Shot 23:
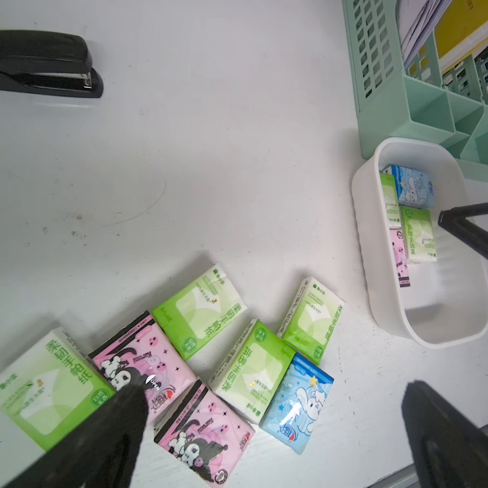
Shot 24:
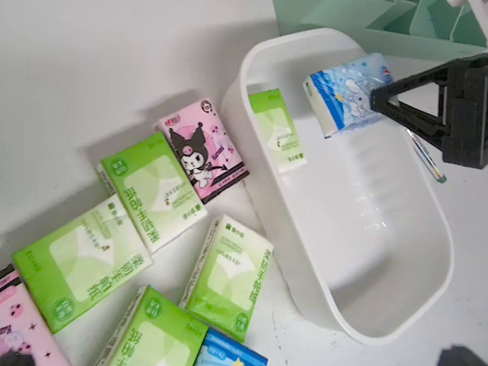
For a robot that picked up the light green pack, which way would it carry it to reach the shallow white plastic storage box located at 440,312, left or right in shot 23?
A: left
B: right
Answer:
B
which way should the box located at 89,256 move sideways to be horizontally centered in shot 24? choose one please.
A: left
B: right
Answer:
B
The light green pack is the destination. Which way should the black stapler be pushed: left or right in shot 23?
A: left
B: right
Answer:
B
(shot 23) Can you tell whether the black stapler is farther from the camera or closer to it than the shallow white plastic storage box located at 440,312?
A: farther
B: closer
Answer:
B
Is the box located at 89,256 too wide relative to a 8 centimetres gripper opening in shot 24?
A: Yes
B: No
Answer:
B
